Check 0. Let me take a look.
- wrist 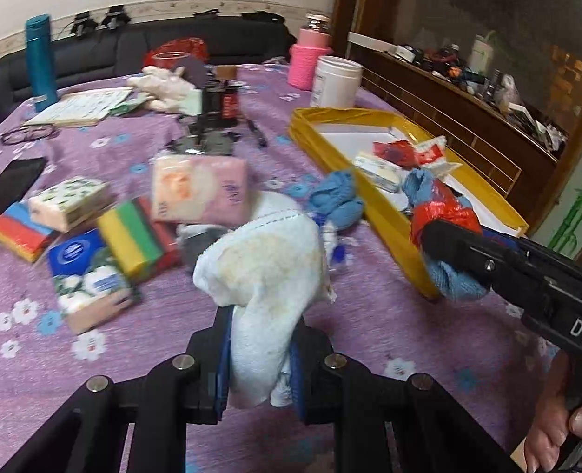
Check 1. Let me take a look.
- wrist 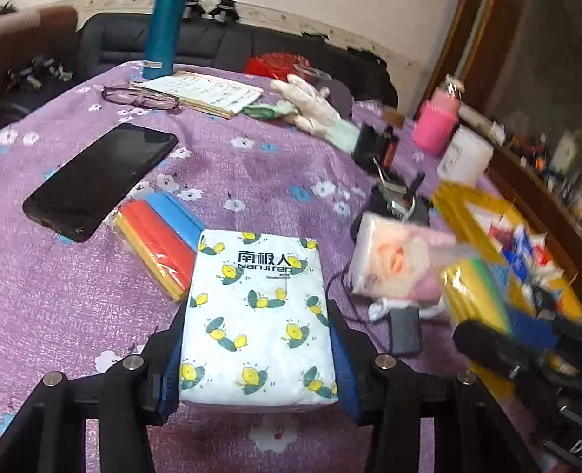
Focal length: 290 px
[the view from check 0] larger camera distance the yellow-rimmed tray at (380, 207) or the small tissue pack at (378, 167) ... small tissue pack
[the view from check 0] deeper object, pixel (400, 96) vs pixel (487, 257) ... pixel (400, 96)
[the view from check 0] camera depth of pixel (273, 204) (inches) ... 9.8
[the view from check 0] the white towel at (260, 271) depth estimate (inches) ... 3.8
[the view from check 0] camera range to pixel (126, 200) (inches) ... 9.9
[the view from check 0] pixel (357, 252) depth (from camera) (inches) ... 10.2
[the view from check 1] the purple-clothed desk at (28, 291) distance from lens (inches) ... 4.6
